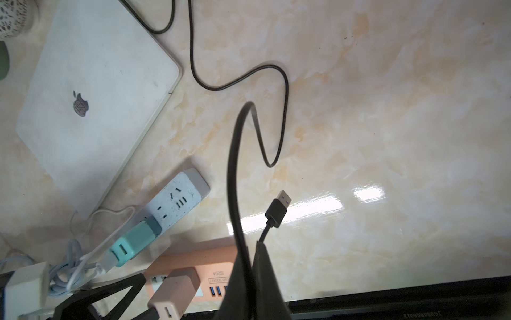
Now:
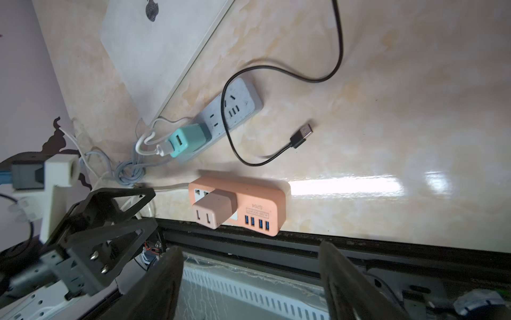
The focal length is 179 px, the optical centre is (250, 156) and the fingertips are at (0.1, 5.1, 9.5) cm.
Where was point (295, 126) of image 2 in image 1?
[242, 204]
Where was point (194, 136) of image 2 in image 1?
[141, 238]
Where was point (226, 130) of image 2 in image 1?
[176, 220]
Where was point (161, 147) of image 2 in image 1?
[102, 265]
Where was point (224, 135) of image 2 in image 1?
[174, 225]
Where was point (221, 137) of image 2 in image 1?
[172, 227]
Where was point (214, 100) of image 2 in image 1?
[160, 194]
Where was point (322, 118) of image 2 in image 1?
[263, 197]
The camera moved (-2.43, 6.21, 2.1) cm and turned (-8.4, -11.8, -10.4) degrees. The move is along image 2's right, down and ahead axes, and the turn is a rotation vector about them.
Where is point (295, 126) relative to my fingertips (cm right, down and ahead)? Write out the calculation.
In image 1: (242, 204)
Lens distortion: small, but non-square pixels can throw off triangulation
Estimated depth ≈ 22.6 cm
Right of the camera ≈ 5.6 cm
Down from the camera ≈ -3.6 cm
From the fingertips = (right, down, depth) − fingertips = (5.6, -3.6, 22.6) − (0.1, 5.1, 9.5) = (5.5, -8.7, 13.1) cm
Between the fingers? no
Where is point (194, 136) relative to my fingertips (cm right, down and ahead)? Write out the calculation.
In image 1: (141, 238)
Lens distortion: small, but non-square pixels can throw off triangulation
Estimated depth ≈ 23.5 cm
Right of the camera = (x − centre x) × depth / focal length = (194 − 250) × 23.5 / 179 = -7.4 cm
Down from the camera = (y − centre y) × depth / focal length = (136 − 156) × 23.5 / 179 = -2.6 cm
From the fingertips = (right, down, depth) − fingertips = (-7.4, -2.6, 23.5) − (0.1, 5.1, 9.5) = (-7.5, -7.7, 14.0) cm
Between the fingers? no
